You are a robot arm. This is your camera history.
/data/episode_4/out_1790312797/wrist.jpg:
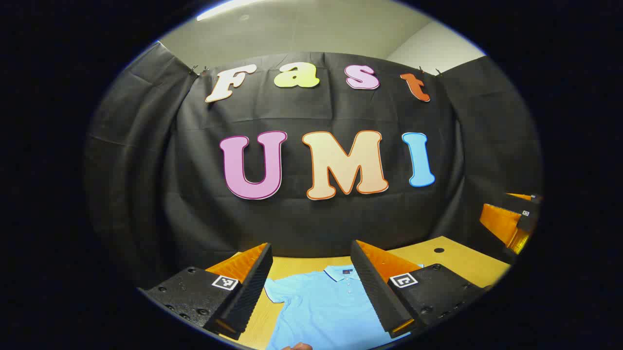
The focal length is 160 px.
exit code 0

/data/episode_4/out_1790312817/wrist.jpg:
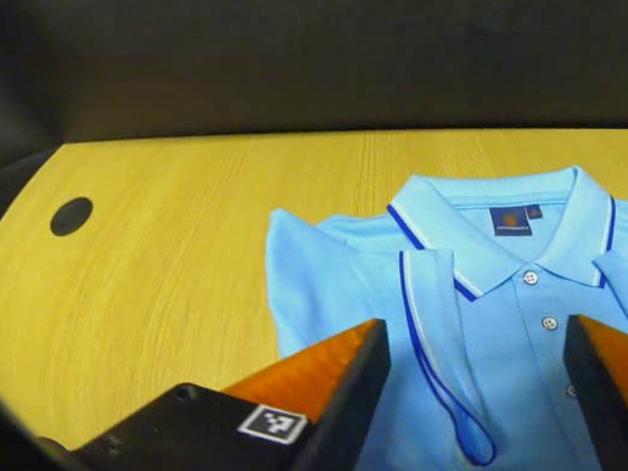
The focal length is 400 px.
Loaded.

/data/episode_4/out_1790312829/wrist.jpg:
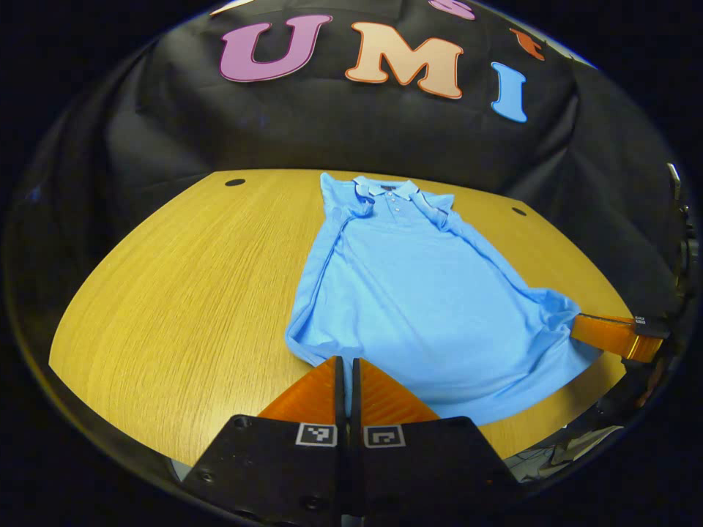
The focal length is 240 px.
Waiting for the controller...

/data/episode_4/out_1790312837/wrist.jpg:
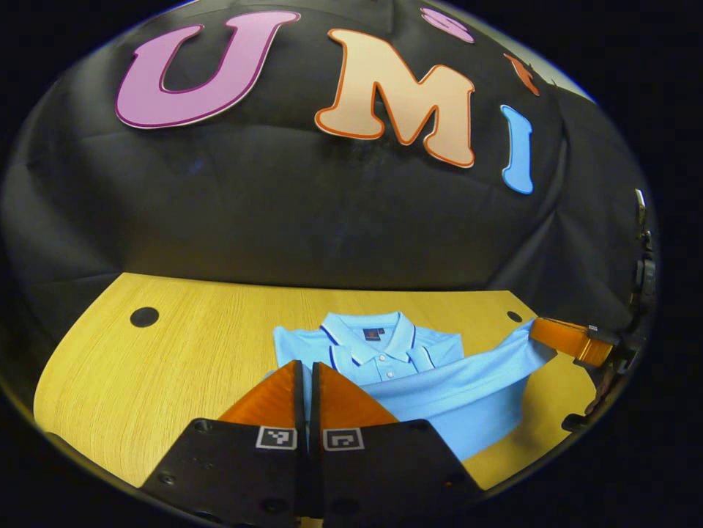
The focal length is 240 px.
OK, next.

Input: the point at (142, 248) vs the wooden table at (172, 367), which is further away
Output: point at (142, 248)
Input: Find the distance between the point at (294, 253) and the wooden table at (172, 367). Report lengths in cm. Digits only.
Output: 28.5
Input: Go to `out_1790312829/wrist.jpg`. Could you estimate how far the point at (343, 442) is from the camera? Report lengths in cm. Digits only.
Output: 5.9
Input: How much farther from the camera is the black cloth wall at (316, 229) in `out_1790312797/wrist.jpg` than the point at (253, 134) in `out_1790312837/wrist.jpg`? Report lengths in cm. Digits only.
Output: 32.6
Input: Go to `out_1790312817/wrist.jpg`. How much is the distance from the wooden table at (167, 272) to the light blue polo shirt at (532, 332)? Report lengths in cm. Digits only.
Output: 23.1
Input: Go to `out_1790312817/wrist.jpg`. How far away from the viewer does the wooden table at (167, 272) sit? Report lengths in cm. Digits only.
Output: 26.1
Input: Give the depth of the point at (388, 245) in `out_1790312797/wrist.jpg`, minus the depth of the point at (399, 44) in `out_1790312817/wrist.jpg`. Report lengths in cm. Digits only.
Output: 31.3
